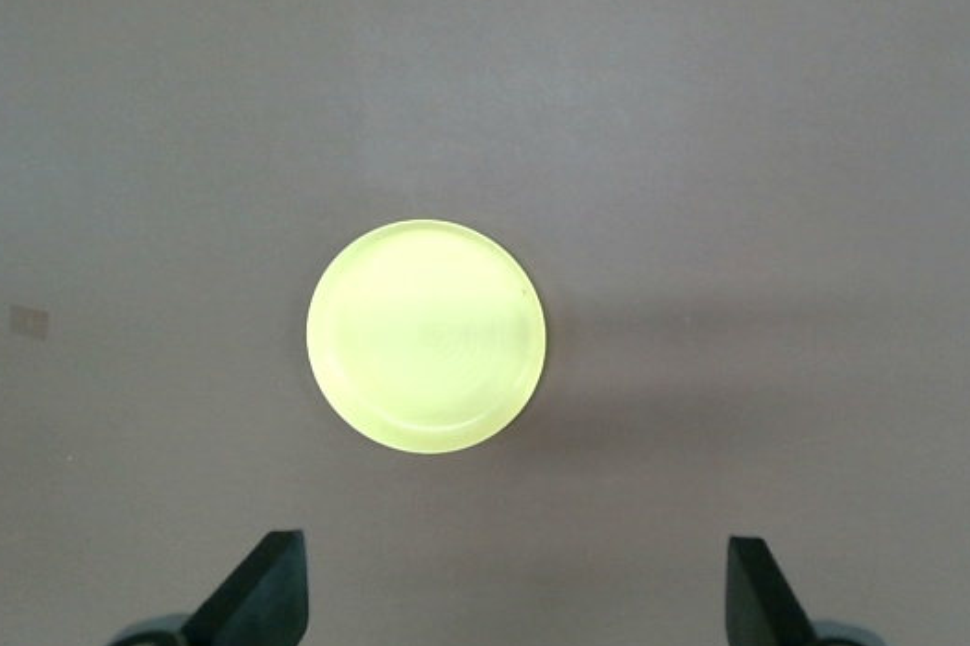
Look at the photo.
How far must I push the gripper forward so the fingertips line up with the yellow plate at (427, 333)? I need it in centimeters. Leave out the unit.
40.4
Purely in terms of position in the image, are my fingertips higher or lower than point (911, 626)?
higher
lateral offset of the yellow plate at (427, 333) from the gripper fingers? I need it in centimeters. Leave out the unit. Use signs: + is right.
-9.8
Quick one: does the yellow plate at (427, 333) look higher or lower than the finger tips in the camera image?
higher
